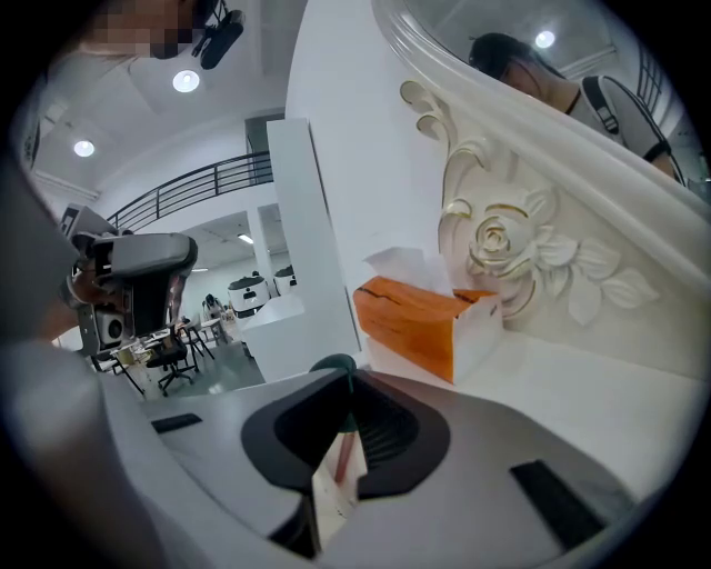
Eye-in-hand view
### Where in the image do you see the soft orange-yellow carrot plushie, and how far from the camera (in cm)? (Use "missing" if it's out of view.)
missing

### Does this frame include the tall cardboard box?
No

### Depth reading at the orange tissue box? Roughly is fine. (Use "missing" if it's out of view.)
12 centimeters or so.

### How far does the camera sit from pixel 297,181? Roughly is fine.
Roughly 78 centimeters from the viewpoint.

### How far into the scene is pixel 356,175, counting from the camera? Roughly is fine.
The depth is 41 centimeters.

